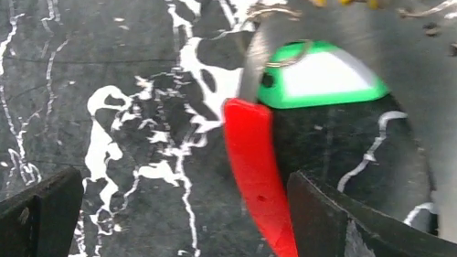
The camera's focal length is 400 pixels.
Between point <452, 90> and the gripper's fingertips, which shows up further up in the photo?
Point <452, 90>
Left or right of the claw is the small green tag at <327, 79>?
Right
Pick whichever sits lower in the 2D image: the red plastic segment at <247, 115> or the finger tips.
The finger tips
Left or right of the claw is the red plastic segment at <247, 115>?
Right
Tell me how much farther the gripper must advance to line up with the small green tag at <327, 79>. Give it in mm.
14 mm
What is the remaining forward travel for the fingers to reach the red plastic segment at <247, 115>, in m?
0.012 m
